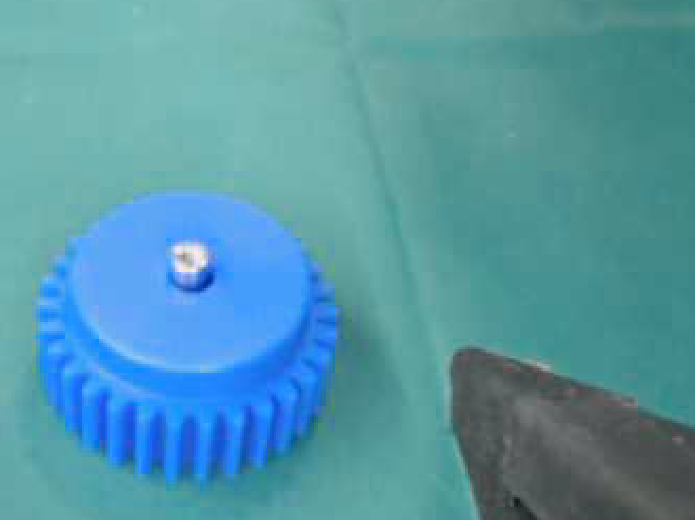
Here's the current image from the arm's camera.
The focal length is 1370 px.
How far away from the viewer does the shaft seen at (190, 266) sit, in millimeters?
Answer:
404 mm
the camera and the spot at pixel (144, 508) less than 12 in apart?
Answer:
no
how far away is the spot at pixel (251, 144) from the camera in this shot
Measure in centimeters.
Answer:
50.6 cm
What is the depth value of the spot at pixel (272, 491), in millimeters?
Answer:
406 mm
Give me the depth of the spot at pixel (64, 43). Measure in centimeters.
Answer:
53.1 cm
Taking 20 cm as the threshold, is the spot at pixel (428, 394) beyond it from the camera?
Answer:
yes
